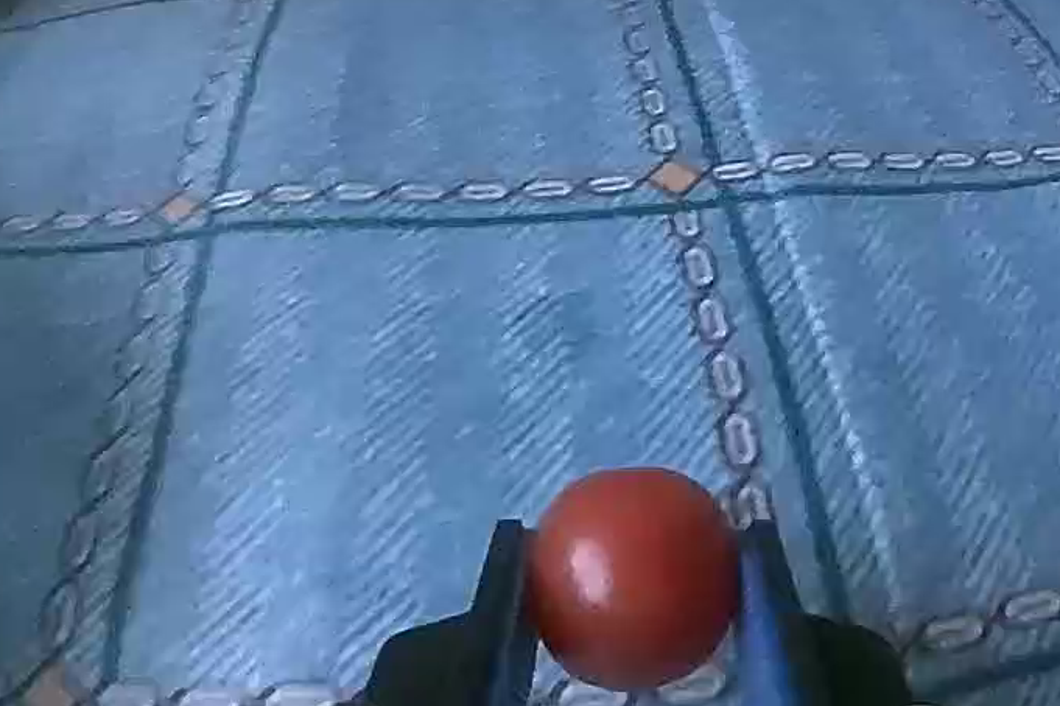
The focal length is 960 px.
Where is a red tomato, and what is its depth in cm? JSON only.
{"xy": [634, 582], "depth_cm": 10.7}
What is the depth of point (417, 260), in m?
0.21
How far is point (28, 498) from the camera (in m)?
0.16
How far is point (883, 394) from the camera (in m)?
0.19
